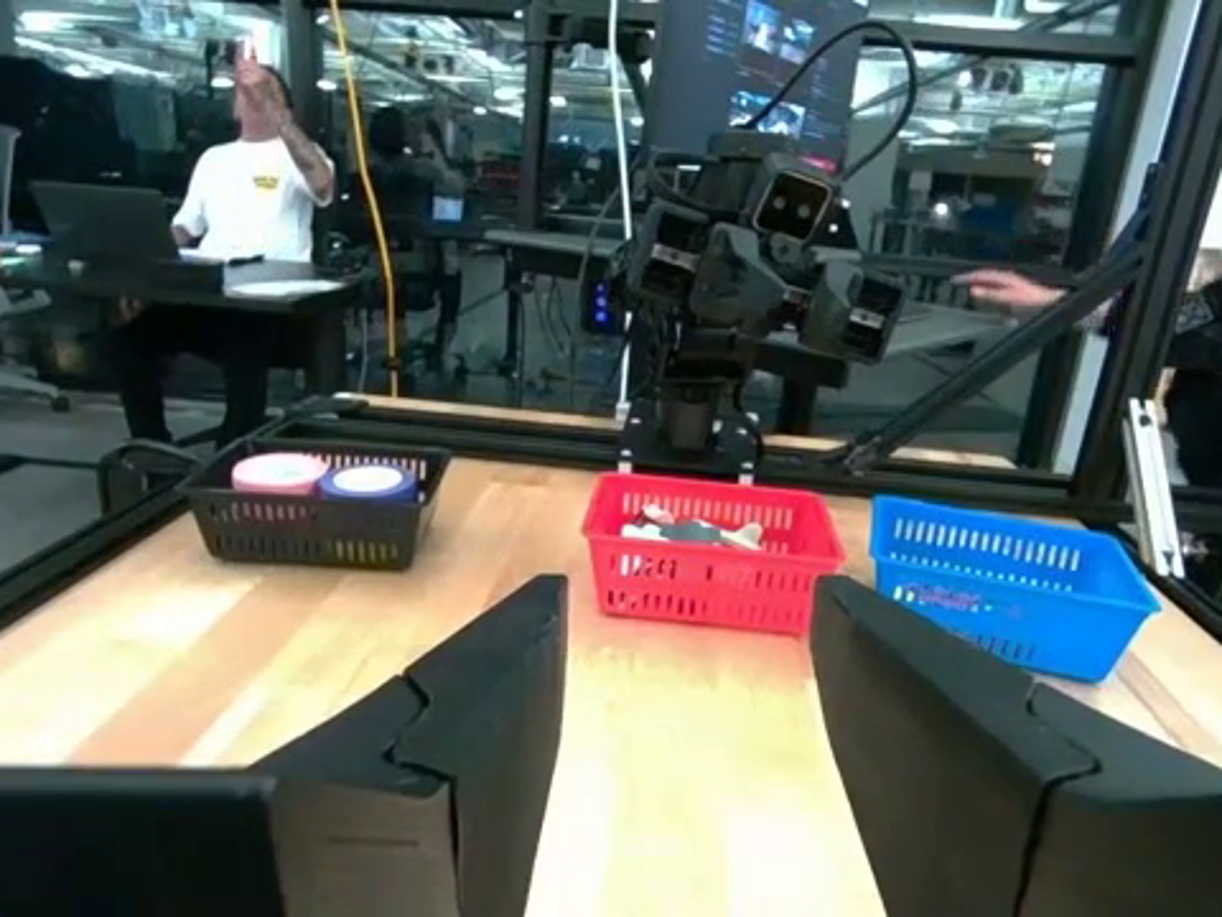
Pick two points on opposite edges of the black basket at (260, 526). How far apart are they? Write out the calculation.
True size ≈ 15.1 cm
Opposite edges: (186, 495), (433, 510)
Apparent size = sqrt((433 - 186)^2 + (510 - 495)^2) = 247 px
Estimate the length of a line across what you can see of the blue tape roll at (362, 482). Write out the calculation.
True size ≈ 6.2 cm
Opposite edges: (319, 482), (416, 482)
Apparent size = 416 - 319 = 97 px
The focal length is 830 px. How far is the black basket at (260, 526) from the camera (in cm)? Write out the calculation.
Depth = focal length * true size / apparent size = 830 * 15.1 / 247 = 50.7 cm
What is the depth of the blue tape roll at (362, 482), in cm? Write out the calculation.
Depth = focal length * true size / apparent size = 830 * 6.2 / 97 = 53.1 cm
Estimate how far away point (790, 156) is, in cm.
57.6
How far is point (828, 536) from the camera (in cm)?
51.7
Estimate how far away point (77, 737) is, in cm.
36.3
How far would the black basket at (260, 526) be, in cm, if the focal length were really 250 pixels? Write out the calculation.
Depth = focal length * true size / apparent size = 250 * 15.1 / 247 = 15.3 cm
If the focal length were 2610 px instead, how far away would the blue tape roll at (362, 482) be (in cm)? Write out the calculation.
Depth = focal length * true size / apparent size = 2610 * 6.2 / 97 = 166.8 cm
